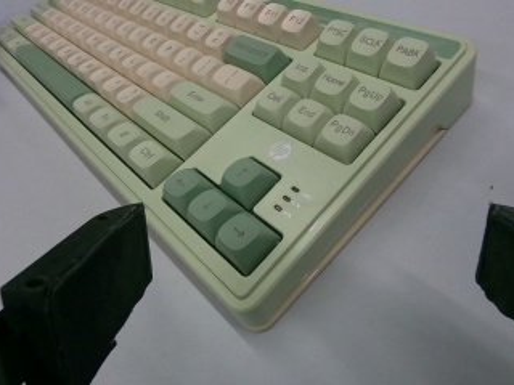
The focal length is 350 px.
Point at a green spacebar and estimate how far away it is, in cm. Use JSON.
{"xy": [57, 79], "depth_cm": 22.6}
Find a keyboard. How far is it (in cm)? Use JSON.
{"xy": [251, 113], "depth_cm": 16.5}
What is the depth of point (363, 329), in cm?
12.3
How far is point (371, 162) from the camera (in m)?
0.135
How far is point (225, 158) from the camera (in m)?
0.153
